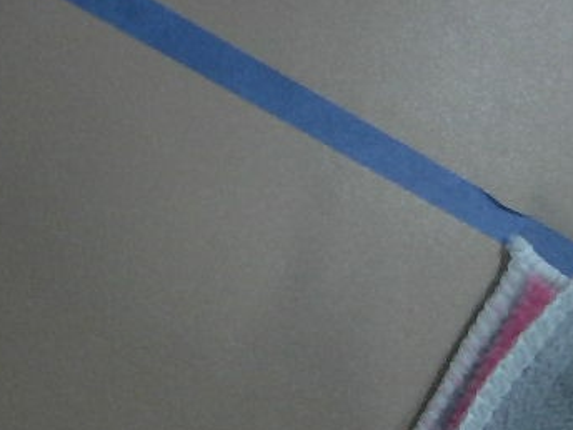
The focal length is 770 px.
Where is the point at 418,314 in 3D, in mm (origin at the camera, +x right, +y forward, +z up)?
(31, 178, -23)

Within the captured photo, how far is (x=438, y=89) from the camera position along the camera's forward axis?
19.1 centimetres

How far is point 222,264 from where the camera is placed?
0.544 feet

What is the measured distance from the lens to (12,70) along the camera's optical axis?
16.0cm

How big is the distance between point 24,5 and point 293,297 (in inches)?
3.27

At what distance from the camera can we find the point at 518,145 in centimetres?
19.5

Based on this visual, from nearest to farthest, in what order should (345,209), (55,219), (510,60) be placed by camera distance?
(55,219) → (345,209) → (510,60)

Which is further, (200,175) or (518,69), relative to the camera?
(518,69)

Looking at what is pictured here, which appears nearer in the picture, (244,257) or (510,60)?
(244,257)

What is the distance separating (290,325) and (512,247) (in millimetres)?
61

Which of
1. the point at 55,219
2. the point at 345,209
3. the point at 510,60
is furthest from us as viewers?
the point at 510,60

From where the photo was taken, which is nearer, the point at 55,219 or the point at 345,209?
the point at 55,219

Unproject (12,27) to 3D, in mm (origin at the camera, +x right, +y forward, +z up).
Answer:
(-56, 162, 38)

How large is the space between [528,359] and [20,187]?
119 millimetres

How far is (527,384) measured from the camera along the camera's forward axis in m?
0.180

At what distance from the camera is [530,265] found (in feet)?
0.616

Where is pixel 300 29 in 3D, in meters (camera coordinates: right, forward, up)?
(0.003, 0.182, 0.044)

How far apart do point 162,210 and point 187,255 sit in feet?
0.035

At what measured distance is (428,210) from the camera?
0.184m

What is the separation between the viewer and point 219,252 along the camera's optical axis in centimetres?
16.6

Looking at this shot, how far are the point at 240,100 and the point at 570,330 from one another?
0.096 metres

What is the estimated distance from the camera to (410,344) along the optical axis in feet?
0.576

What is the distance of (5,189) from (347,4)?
0.090 m
